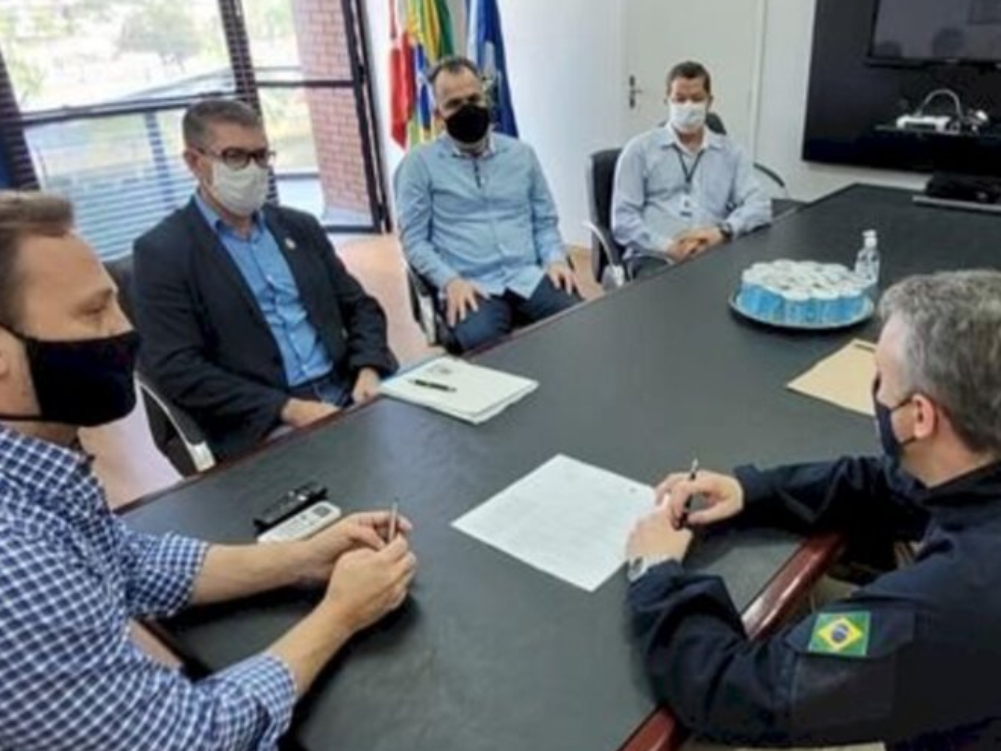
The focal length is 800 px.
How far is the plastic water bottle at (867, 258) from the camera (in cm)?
220.3
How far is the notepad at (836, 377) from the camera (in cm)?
160.3
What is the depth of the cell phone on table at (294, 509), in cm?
122.0
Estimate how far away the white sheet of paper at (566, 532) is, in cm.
118.8
